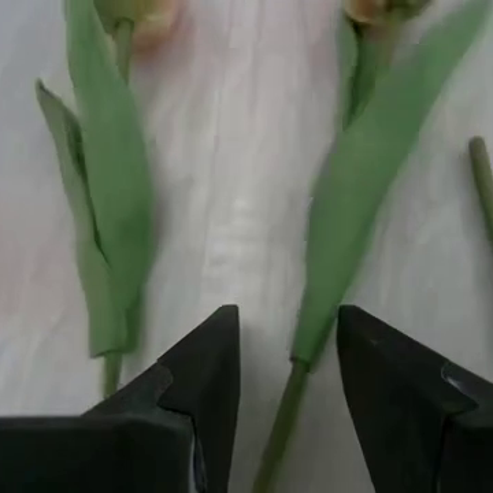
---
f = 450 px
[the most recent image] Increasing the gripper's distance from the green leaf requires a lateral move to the left.
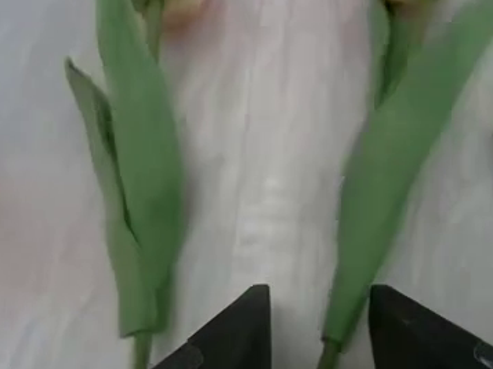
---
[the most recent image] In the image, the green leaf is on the right.
